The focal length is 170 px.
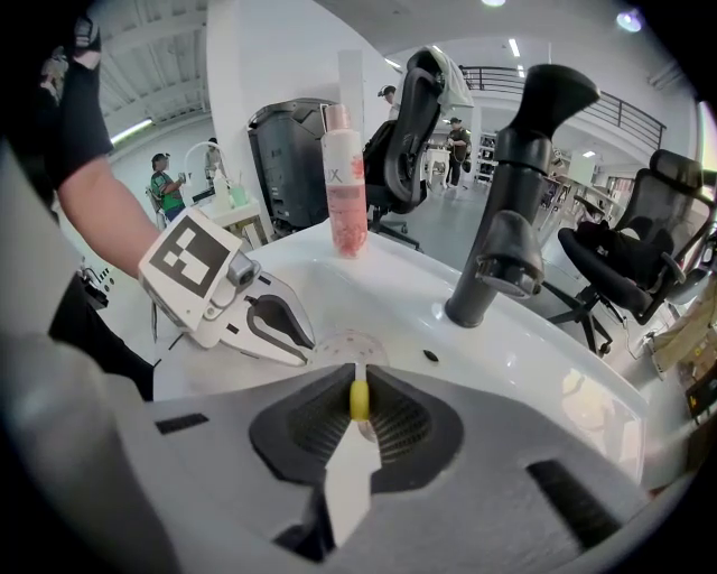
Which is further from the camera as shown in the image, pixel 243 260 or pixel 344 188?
pixel 344 188

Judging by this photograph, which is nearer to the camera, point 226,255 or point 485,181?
point 226,255

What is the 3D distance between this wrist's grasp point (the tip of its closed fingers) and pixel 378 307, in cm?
10.6

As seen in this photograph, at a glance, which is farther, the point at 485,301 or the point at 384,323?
the point at 384,323

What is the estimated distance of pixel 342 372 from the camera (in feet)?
0.317

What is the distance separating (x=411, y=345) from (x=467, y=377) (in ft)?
0.229

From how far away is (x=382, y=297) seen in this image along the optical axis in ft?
0.687

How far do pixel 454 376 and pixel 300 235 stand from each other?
1.205 ft

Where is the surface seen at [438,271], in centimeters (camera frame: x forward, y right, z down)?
(22.8, 10.7, -1.3)

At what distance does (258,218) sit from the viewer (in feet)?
2.056

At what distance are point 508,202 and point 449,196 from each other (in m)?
3.206

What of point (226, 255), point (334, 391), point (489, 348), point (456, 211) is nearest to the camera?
point (334, 391)

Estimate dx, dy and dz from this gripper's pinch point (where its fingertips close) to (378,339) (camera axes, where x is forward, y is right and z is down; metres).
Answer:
(0.109, 0.026, 0.025)

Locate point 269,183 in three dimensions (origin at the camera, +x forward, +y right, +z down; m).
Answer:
(1.150, -0.770, -0.793)

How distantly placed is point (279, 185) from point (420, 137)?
3.326 feet

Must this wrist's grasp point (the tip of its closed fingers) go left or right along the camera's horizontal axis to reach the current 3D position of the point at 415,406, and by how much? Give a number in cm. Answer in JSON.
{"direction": "right", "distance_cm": 2.8}

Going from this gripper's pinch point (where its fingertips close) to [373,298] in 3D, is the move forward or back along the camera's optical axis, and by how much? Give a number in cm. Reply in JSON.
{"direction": "forward", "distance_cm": 10.8}

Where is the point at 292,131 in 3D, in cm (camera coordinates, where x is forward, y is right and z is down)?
(83.1, -46.3, -97.1)

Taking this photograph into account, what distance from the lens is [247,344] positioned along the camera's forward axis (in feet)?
0.451

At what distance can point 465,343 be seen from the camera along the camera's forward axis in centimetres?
15.3

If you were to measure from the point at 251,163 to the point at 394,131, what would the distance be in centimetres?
120.2

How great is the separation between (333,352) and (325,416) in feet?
0.463

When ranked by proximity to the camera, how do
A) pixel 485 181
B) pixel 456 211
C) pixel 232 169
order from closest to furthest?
pixel 232 169
pixel 456 211
pixel 485 181

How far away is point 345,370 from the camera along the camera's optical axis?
0.330ft

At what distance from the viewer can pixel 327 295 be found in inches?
10.94

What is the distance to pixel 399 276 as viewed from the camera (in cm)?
23.2

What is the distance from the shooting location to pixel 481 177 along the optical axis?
153.36 inches
